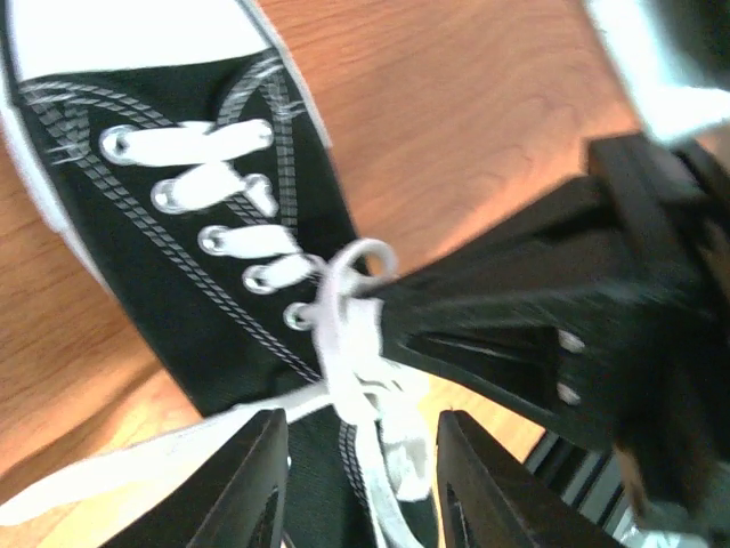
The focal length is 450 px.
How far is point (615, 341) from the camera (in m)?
0.097
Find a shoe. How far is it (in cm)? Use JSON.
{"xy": [165, 136], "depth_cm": 11.4}
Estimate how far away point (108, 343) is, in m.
0.143
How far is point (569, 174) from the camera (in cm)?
27.7
